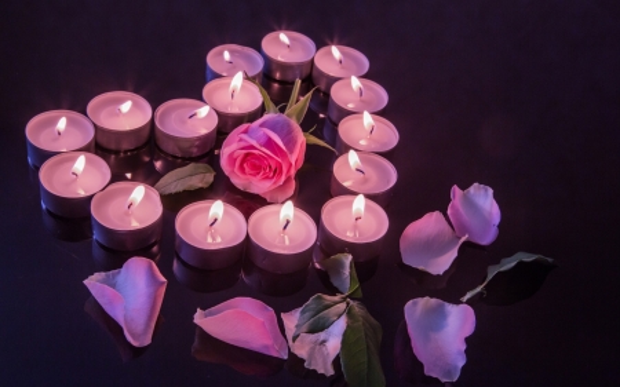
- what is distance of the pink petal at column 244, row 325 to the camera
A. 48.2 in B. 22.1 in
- B.
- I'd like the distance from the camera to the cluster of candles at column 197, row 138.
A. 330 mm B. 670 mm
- B.
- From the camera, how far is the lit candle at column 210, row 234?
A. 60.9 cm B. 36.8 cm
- A.
